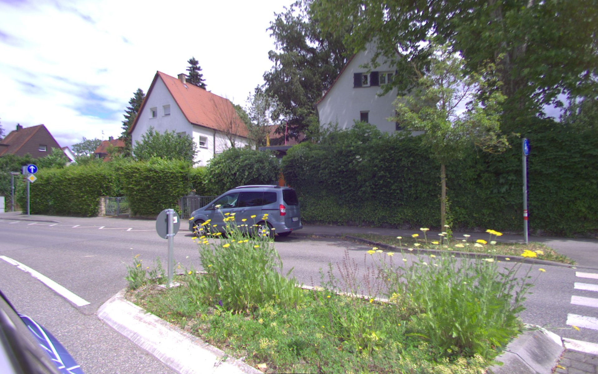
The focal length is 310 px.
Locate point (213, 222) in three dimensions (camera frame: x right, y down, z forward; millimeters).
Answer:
(-2712, 1209, 10471)

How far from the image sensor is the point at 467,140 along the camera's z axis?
7.56m

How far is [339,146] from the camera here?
1212cm

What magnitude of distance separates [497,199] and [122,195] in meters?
21.6

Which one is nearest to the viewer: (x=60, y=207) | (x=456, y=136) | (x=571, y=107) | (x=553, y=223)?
(x=456, y=136)

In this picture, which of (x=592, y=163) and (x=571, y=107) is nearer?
(x=592, y=163)

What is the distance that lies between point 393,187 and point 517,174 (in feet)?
12.4

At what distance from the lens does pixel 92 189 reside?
19.3 m

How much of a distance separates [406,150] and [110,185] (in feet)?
58.2

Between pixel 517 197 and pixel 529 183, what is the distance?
0.55 metres

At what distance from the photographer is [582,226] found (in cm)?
931

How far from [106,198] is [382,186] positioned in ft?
55.0

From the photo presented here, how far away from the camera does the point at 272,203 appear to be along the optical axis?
9782 mm

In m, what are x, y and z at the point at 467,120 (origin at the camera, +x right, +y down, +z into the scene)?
(4.33, -1.60, 7.79)

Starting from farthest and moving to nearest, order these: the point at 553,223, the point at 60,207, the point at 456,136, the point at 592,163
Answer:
the point at 60,207, the point at 553,223, the point at 592,163, the point at 456,136

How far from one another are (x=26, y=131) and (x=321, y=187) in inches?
2170

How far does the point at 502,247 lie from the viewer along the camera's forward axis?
7986 mm

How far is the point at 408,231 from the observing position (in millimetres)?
11096

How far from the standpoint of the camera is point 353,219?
1233 centimetres

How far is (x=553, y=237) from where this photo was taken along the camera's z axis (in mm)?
9386

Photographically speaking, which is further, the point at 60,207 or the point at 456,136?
the point at 60,207

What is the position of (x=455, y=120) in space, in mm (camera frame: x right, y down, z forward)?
(4211, -1656, 8108)
